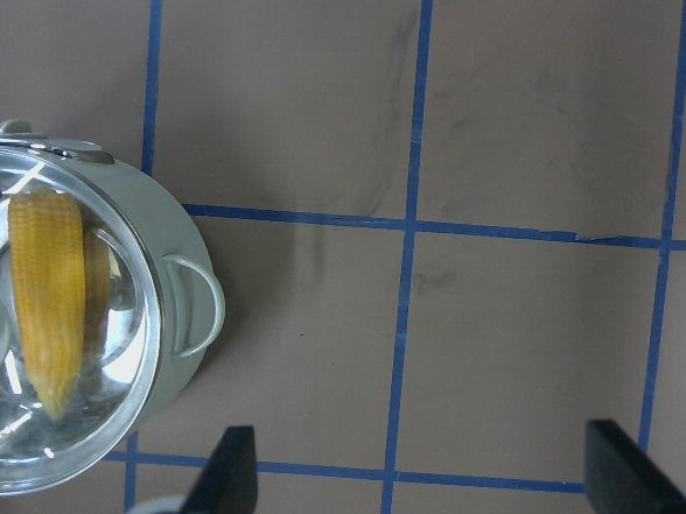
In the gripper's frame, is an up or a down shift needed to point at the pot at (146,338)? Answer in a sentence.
In the end effector's frame, the vertical direction toward the pot at (146,338) is down.

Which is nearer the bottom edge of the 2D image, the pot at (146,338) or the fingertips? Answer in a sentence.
The fingertips are closer to the bottom edge than the pot at (146,338).

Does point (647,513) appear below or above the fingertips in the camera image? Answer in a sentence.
Point (647,513) appears below the fingertips in the camera image.

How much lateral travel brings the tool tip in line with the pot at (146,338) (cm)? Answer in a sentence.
The side-to-side move that centers the gripper on the pot at (146,338) is 17.2 cm to the left.

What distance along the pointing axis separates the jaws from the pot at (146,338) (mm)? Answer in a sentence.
The gripper's remaining advance to be level with the pot at (146,338) is 211 mm.

